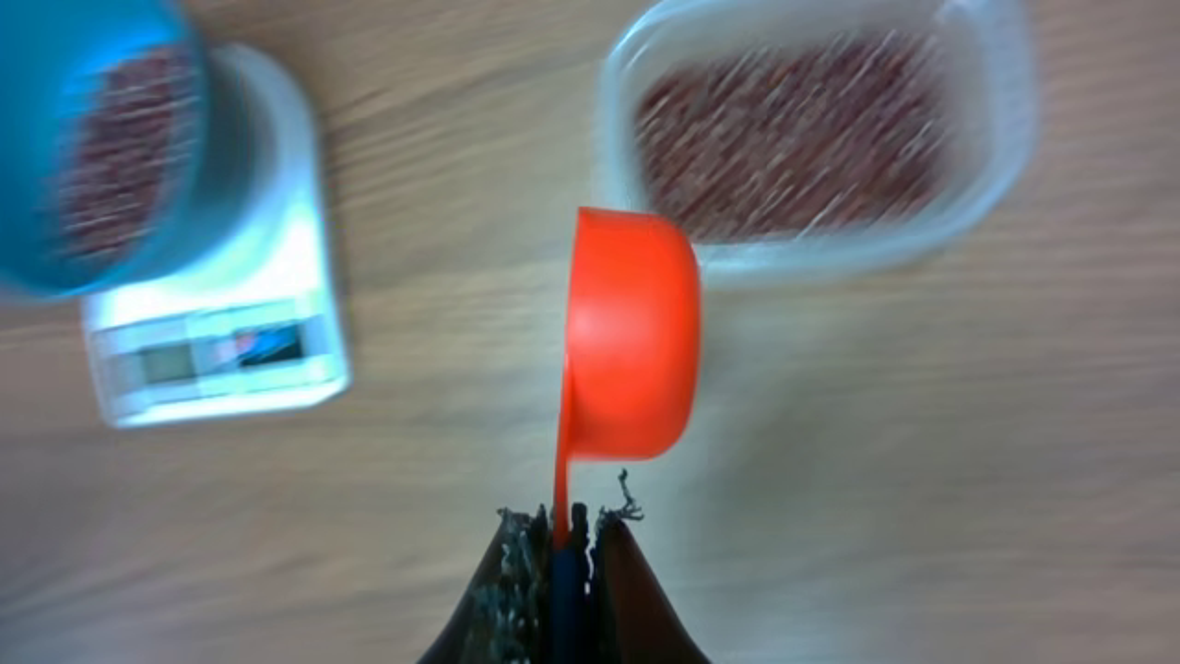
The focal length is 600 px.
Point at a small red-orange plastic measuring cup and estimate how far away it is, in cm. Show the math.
Pixel: (633, 320)
Edge pixels: (562, 377), (694, 387)
Apparent size = √((694 - 562)² + (387 - 377)²) = 132 px
Real size ≈ 2.6 cm
Depth = focal length · real size / apparent size = 600 · 2.6 / 132 = 11.8 cm
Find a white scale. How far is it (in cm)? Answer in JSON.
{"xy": [214, 340], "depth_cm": 36.0}
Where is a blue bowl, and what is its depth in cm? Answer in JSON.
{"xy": [67, 37], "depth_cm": 32.2}
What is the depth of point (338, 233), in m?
0.36
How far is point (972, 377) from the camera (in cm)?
28.7
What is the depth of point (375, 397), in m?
0.36
